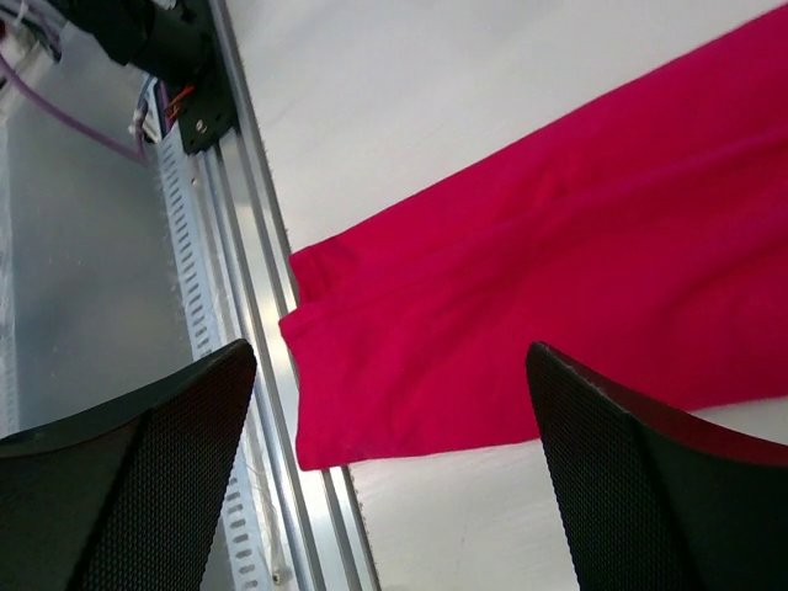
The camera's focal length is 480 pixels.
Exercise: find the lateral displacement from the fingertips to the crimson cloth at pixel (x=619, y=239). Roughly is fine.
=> 0.12 metres to the right
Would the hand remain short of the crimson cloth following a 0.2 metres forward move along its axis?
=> no
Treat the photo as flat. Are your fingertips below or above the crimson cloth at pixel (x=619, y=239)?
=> below
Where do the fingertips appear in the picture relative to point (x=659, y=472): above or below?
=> above
